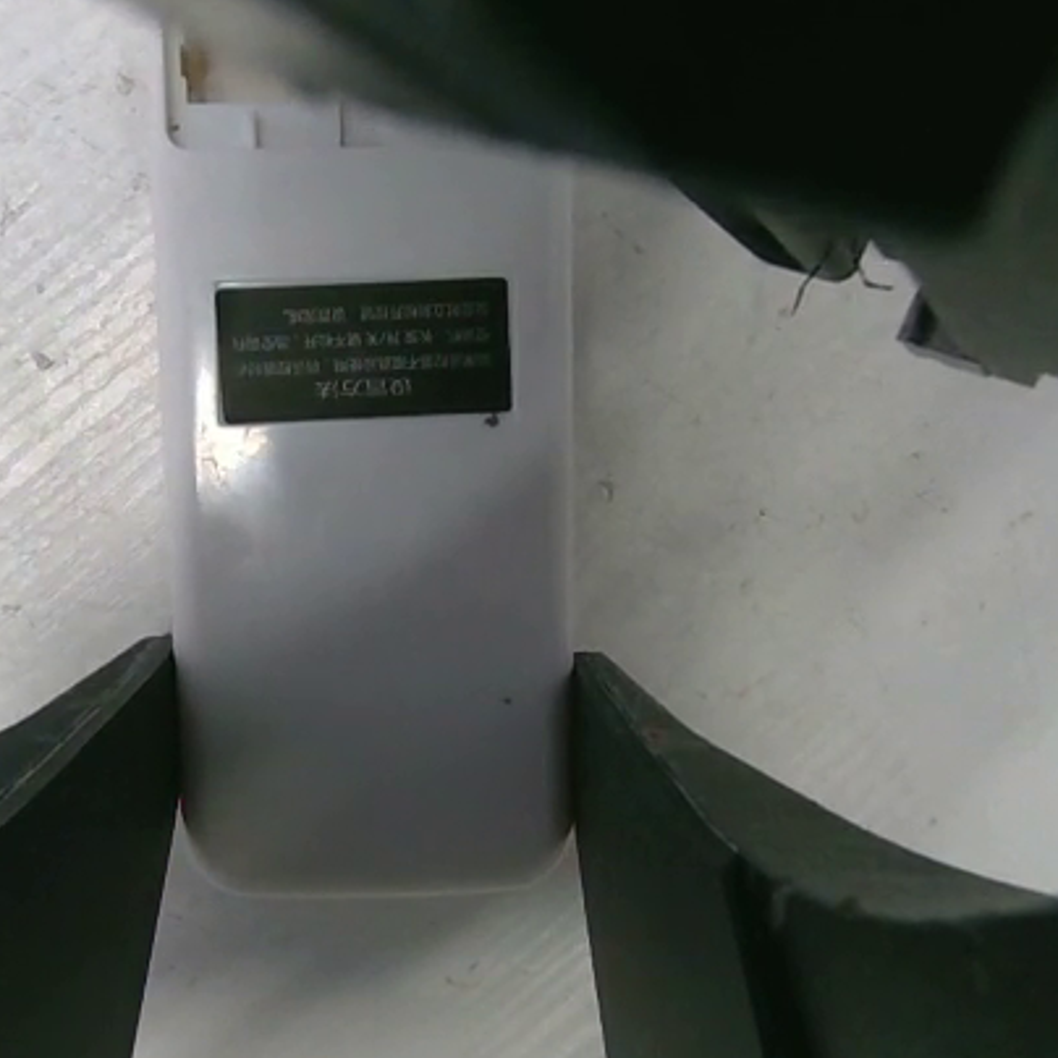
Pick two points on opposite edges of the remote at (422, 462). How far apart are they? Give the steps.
Real size: about 5.1 cm
Opposite edges: (166, 462), (569, 462)
Size in pixels = 569 - 166 = 403 px
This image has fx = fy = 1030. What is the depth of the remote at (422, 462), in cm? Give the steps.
Depth = focal length * real size / size in pixels = 1030 * 5.1 / 403 = 13.0 cm
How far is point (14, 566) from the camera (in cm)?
14.9
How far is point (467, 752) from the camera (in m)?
0.14
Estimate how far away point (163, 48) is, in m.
0.13
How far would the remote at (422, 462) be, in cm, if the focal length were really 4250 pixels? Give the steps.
Depth = focal length * real size / size in pixels = 4250 * 5.1 / 403 = 53.8 cm
